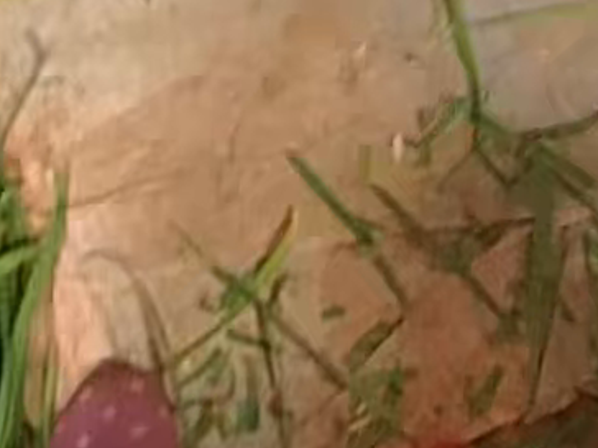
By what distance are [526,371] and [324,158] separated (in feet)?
0.727

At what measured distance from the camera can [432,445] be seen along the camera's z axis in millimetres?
850

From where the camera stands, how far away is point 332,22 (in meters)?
0.918

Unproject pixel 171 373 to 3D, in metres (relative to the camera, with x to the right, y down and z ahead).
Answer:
(-0.093, 0.110, 0.873)

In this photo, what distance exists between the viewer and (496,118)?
2.941ft

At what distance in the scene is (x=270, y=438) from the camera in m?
0.863

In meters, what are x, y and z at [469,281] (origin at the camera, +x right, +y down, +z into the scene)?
(0.128, 0.043, 0.880)

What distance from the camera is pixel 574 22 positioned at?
2.991 ft

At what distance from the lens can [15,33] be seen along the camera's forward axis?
3.014ft

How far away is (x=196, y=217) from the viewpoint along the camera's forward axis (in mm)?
892

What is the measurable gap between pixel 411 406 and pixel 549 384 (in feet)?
0.344

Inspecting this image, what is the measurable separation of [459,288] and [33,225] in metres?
0.318

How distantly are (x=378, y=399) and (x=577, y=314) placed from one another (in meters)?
0.164

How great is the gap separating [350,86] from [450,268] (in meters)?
0.160

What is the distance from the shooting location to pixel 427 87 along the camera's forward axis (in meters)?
0.909

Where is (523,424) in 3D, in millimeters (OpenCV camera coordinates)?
(166, 148, 857)

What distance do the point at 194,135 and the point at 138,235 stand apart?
86 millimetres

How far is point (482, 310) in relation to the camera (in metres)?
0.878
